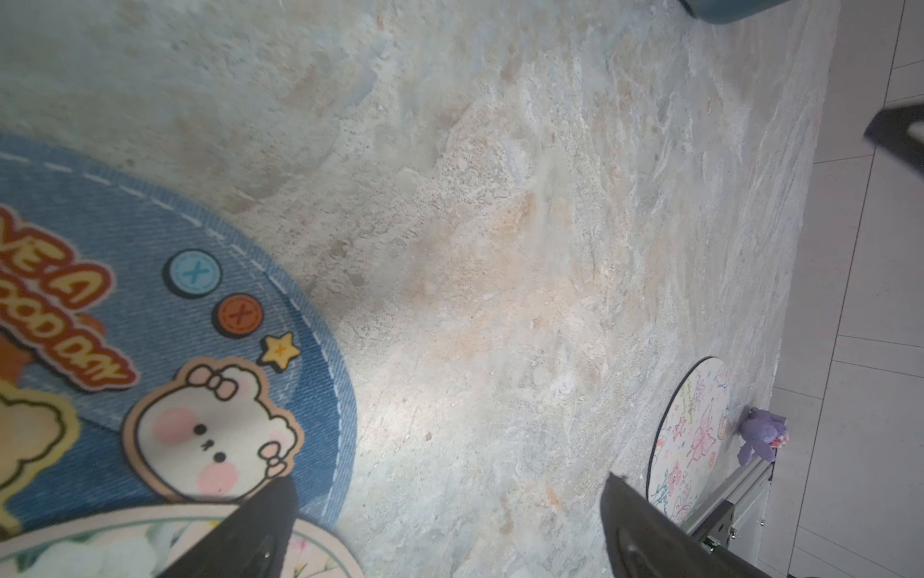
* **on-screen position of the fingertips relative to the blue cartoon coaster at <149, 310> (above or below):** below
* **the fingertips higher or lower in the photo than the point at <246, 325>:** lower
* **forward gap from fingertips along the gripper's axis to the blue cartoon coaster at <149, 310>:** 0.9 in
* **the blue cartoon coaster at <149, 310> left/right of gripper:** left
